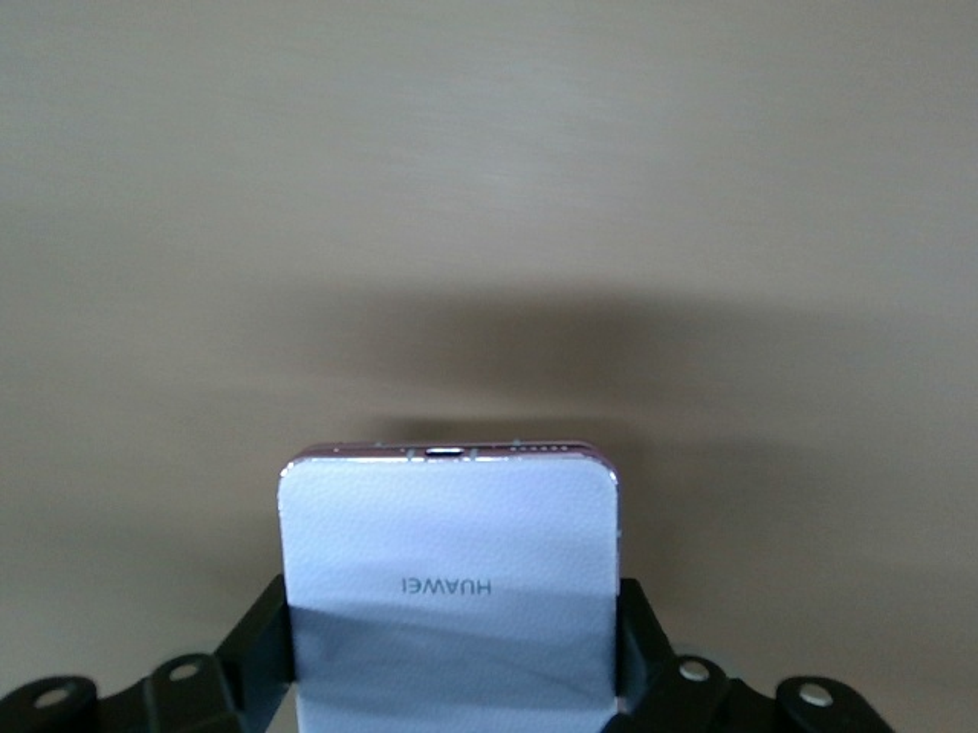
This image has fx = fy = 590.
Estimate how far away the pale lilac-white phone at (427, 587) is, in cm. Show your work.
Physical size ≈ 7.1 cm
Edge pixels: (286, 587), (616, 587)
Size in pixels = 616 − 286 = 330 px
Distance from the camera = focal length × physical size / size in pixels = 590 × 7.1 / 330 = 12.7 cm
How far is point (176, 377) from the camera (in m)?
0.197
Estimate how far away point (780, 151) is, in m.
0.166
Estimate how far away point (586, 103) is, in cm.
16.7
